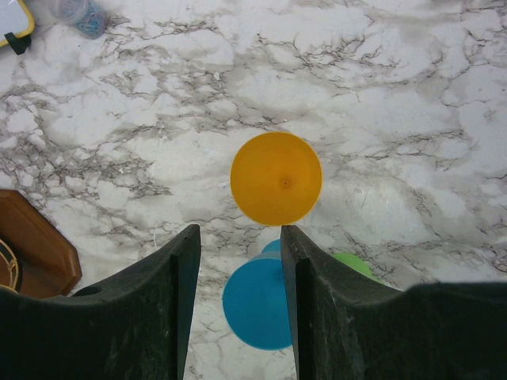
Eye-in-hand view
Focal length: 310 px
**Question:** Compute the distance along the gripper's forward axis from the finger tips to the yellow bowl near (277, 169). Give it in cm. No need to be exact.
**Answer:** 11 cm

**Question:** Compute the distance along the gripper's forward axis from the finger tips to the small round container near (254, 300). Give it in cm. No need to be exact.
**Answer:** 2 cm

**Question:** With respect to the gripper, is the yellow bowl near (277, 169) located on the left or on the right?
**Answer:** Right

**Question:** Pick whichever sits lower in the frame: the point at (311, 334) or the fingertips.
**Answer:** The point at (311, 334)

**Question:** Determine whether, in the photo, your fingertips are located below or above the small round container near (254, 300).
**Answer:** Above

